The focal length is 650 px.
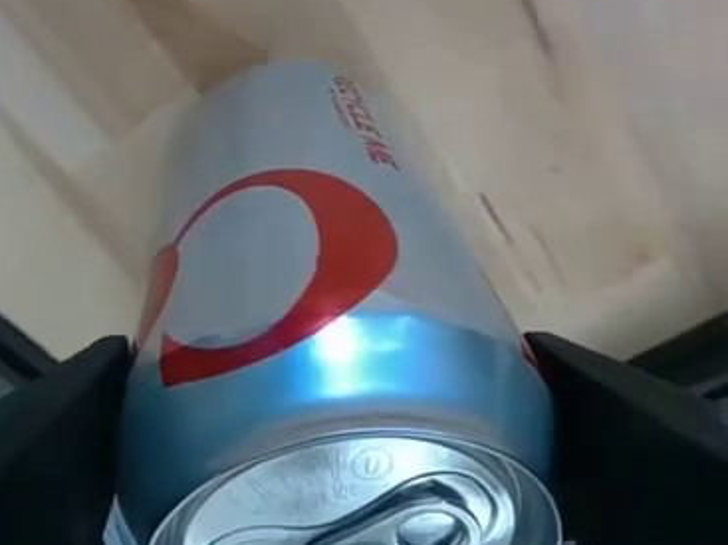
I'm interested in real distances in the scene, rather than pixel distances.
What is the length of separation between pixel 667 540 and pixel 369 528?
0.110 feet

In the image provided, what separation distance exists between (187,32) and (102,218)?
6.0cm

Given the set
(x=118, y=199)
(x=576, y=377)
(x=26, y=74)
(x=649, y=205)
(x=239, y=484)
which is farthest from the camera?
(x=649, y=205)

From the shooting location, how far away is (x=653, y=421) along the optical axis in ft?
0.261

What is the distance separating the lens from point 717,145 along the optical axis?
202 millimetres

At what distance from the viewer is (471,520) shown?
8.4 centimetres

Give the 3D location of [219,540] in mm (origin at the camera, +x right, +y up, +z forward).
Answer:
(-18, -33, 78)

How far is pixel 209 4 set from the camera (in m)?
0.155

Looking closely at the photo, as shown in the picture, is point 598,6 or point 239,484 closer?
point 239,484

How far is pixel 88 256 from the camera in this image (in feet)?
0.617

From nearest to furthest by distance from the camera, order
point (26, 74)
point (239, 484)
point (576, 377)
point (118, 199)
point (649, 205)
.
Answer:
1. point (239, 484)
2. point (576, 377)
3. point (26, 74)
4. point (118, 199)
5. point (649, 205)

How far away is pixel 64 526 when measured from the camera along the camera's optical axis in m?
0.074

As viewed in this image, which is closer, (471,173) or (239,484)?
(239,484)

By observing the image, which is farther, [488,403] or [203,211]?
[203,211]

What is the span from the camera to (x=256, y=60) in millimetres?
165

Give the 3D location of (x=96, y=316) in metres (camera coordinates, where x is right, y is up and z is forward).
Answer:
(-0.087, -0.014, 0.201)

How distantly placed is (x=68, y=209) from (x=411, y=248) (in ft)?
0.416

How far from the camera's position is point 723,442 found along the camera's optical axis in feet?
0.242

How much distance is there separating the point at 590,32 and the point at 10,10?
0.147m

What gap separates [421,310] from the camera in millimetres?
81

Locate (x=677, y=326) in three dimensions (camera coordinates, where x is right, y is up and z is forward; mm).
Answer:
(108, -18, 242)

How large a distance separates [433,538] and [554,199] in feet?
0.457
